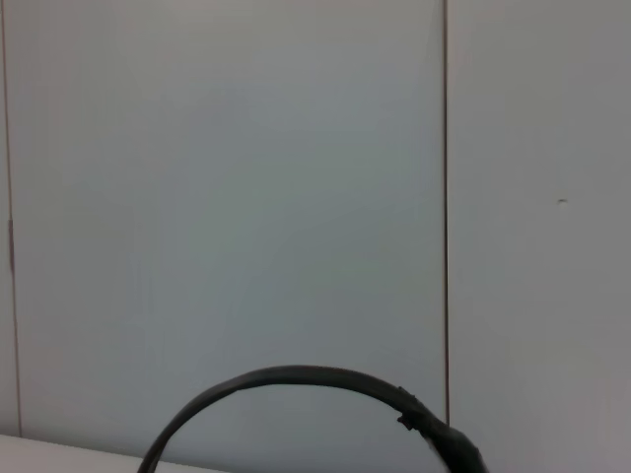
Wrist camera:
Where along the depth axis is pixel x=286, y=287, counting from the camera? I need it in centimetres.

46.9 cm

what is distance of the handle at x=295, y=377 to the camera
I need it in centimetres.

47.3 cm

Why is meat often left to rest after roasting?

Resting lets the juices settle back through the meat so that it stays moist when cut.

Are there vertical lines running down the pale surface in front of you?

Yes, thin vertical seams run down the pale surface.

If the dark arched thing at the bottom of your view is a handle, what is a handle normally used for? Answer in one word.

Holding

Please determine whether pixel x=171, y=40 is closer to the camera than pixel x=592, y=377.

no

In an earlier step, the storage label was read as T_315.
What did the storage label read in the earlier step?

The storage label read T_315.

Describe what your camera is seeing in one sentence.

A dark, curved strip arches across the bottom of the view in front of plain, pale grey panels separated by thin vertical seams.

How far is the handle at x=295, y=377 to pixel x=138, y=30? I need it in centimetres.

30.9 cm

